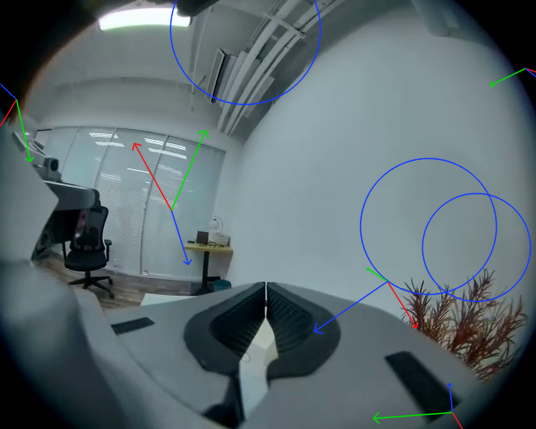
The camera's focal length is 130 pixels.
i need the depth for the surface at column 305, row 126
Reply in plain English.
I'd estimate 71.6 centimeters.
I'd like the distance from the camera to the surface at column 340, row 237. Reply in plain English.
43.3 centimeters, roughly.
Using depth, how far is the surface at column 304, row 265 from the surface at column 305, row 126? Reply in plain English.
Roughly 85.3 centimeters.
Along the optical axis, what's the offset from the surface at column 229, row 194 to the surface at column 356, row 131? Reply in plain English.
That's about -171.2 centimeters.
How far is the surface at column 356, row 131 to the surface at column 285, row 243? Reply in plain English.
They're about 64.8 centimeters apart.
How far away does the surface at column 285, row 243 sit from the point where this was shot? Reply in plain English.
Close to 70.4 centimeters.
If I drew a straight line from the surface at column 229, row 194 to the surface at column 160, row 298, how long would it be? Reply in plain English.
Looks like 195.2 centimeters.
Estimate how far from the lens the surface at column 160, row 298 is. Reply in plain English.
Close to 32.4 centimeters.
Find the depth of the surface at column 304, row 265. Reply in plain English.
55.6 centimeters or so.
